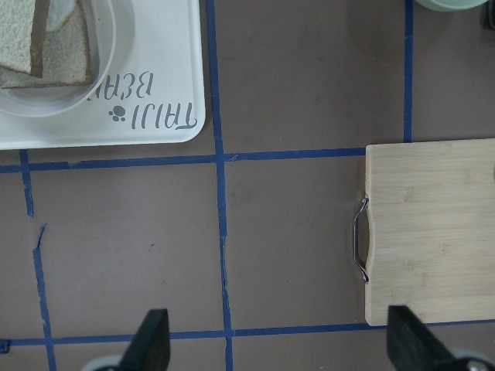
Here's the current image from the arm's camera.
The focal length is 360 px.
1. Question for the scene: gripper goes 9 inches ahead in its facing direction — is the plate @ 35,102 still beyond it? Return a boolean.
true
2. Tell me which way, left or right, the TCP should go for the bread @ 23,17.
I'd say left.
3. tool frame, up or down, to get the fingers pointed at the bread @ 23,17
Shift up.
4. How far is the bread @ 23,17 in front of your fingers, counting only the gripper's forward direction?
Roughly 24 centimeters ahead of the tips.
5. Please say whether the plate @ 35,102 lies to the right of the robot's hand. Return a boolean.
false
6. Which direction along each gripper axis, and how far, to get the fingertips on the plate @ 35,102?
Move the gripper 28 centimeters to the left, 13 centimeters up and 29 centimeters forward.
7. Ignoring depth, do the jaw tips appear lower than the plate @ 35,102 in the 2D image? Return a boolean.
True.
